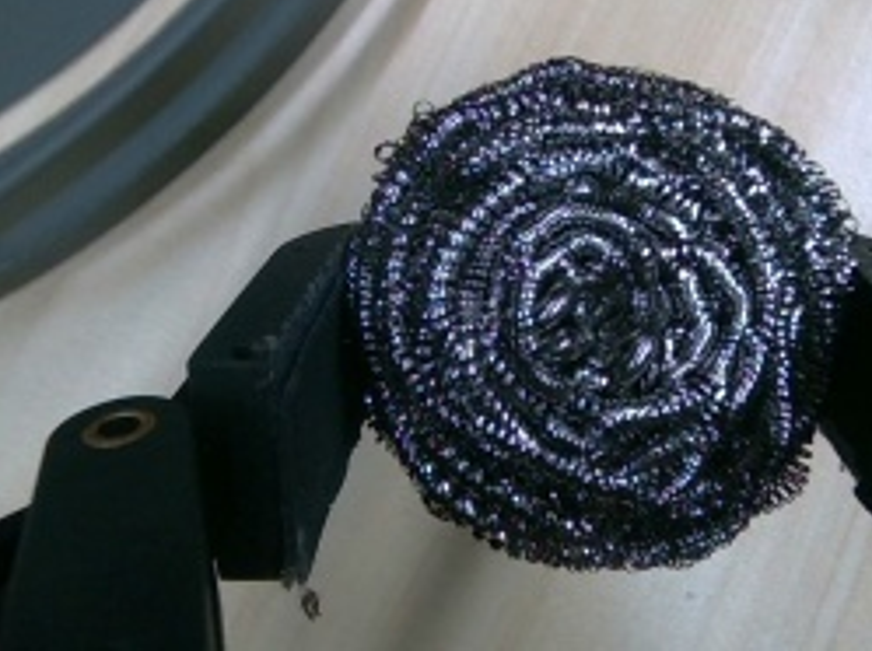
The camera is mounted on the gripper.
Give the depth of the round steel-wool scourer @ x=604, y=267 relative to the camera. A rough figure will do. approx. 3 in
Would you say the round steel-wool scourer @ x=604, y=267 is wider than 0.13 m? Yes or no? no
